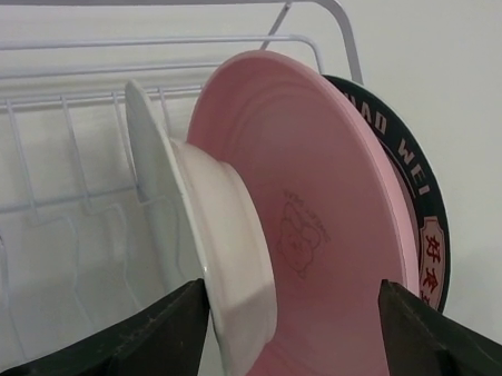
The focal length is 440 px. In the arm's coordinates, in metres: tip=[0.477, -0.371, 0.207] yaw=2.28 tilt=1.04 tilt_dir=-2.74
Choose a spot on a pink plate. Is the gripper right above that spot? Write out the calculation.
Pink plate: pixel (315, 170)
Where the gripper would land: (265, 287)
Offset right in the picture ≈ 0.034 m
Offset up in the picture ≈ 0.055 m
Picture right, in the arm's axes = (cos(yaw), sin(yaw)) = (cos(2.28), sin(2.28)) = (-0.651, 0.759)
Picture up, in the arm's axes = (-sin(yaw), cos(yaw)) = (-0.759, -0.651)
Move = offset right × picture right + offset up × picture up = 0.034 × (-0.651, 0.759) + 0.055 × (-0.759, -0.651) = (-0.064, -0.010) m
Target = tip + move = (0.477, -0.371) + (-0.064, -0.010) = (0.413, -0.381) m
Distance to move = √((-0.064)² + (-0.010)²) = 0.065 m
Lined up (within 0.02 m)? 0.065 ≥ 0.02, so no
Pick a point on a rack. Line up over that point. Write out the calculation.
Rack: pixel (48, 200)
Where the gripper would land: (265, 287)
Offset right in the picture ≈ -0.088 m
Offset up in the picture ≈ 0.054 m
Picture right, in the arm's axes = (cos(yaw), sin(yaw)) = (cos(2.28), sin(2.28)) = (-0.651, 0.759)
Picture up, in the arm's axes = (-sin(yaw), cos(yaw)) = (-0.759, -0.651)
Move = offset right × picture right + offset up × picture up = -0.088 × (-0.651, 0.759) + 0.054 × (-0.759, -0.651) = (0.016, -0.102) m
Target = tip + move = (0.477, -0.371) + (0.016, -0.102) = (0.493, -0.473) m
Distance to move = √(0.016² + (-0.102)²) = 0.103 m
Already lined up (within 0.02 m)? 0.103 ≥ 0.02, so no
